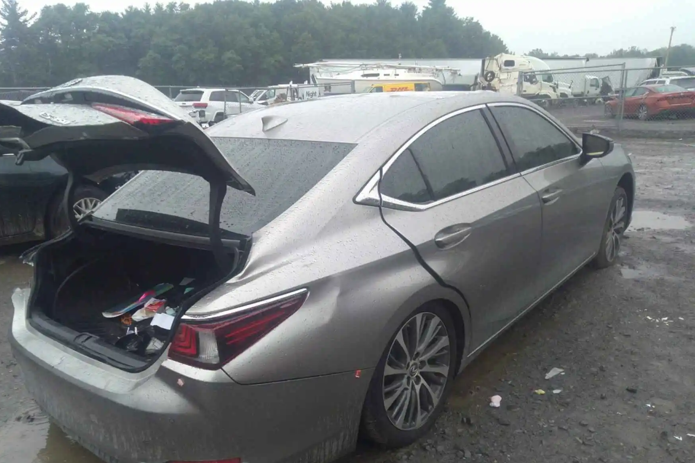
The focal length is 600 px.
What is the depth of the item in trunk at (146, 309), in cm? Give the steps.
Edge pixels: (136, 321), (161, 299)
Physical size ~ 17.6 cm
Size in the image = sqrt((161 - 136)**2 + (321 - 299)**2) = 33 px
Depth = focal length * physical size / size in the image = 600 * 17.6 / 33 = 320.0 cm
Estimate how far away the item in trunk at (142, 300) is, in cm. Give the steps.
Edge pixels: (105, 317), (172, 284)
Physical size ~ 41.6 cm
Size in the image = sqrt((172 - 105)**2 + (317 - 284)**2) = 75 px
Depth = focal length * physical size / size in the image = 600 * 41.6 / 75 = 332.8 cm
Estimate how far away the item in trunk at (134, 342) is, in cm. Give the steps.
Edge pixels: (115, 342), (152, 340)
Physical size ~ 17.6 cm
Size in the image = sqrt((152 - 115)**2 + (342 - 340)**2) = 37 px
Depth = focal length * physical size / size in the image = 600 * 17.6 / 37 = 285.4 cm
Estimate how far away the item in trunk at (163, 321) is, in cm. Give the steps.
Edge pixels: (152, 317), (172, 323)
Physical size ~ 9.8 cm
Size in the image = sqrt((172 - 152)**2 + (323 - 317)**2) = 21 px
Depth = focal length * physical size / size in the image = 600 * 9.8 / 21 = 280.0 cm
